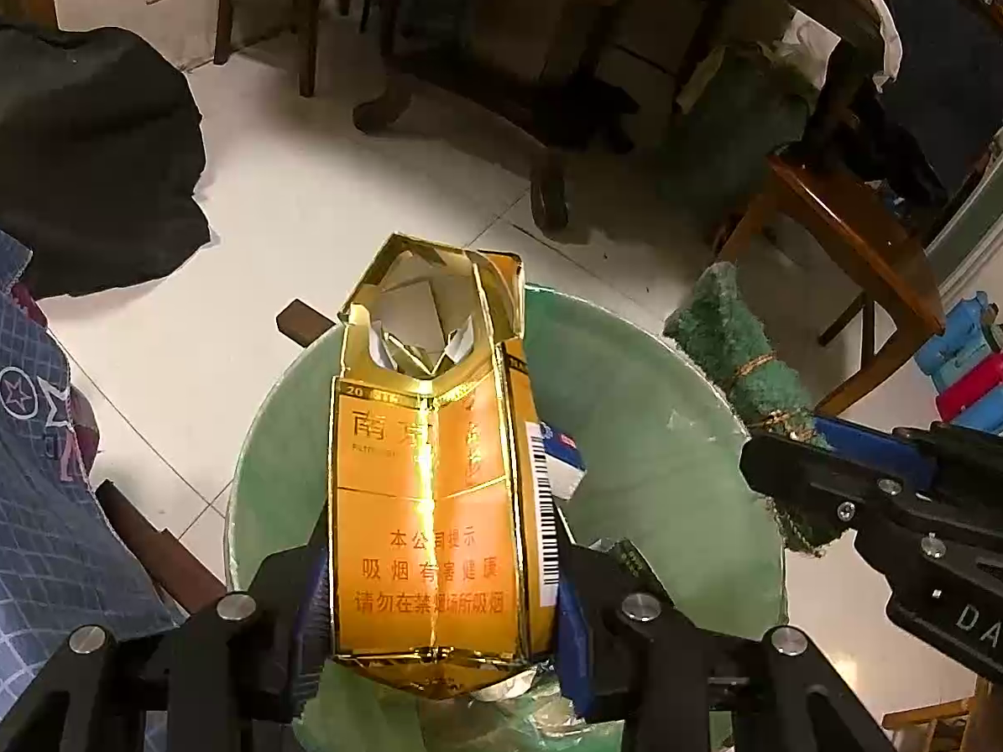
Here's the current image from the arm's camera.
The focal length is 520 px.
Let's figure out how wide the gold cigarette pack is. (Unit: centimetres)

4.3 centimeters.

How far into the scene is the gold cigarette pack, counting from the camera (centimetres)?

9.8 centimeters.

